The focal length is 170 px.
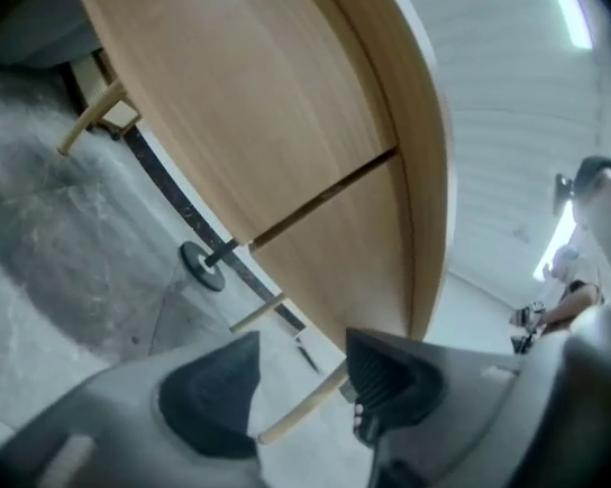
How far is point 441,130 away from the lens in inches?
2.92

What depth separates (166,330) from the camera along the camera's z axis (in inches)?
11.65

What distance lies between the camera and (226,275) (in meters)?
0.939

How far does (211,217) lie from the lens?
952mm

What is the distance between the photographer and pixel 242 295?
0.956 metres

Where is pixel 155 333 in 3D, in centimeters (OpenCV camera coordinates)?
(-31.5, 18.9, 26.0)

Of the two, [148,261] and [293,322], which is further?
[293,322]

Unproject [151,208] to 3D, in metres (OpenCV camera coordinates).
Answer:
(-0.631, -0.152, 0.544)

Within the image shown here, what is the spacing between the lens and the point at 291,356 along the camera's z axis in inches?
36.39

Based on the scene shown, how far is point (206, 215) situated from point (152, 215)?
0.408 m

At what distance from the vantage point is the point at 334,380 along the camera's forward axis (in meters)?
0.307

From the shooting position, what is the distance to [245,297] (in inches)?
38.59

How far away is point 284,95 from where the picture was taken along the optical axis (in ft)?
0.225

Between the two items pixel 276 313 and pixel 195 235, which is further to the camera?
pixel 276 313

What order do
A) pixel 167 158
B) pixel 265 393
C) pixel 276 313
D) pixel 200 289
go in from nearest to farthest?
pixel 265 393 → pixel 200 289 → pixel 167 158 → pixel 276 313

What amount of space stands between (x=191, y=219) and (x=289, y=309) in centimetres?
112.3

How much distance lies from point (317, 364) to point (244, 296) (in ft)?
2.460

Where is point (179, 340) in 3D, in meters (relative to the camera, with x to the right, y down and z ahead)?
(-0.298, 0.229, 0.311)

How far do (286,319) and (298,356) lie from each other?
1.775ft

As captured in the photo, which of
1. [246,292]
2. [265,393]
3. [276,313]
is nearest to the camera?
[265,393]

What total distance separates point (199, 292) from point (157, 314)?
0.804ft

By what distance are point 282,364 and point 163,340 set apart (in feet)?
2.109

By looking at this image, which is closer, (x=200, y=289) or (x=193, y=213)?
(x=200, y=289)
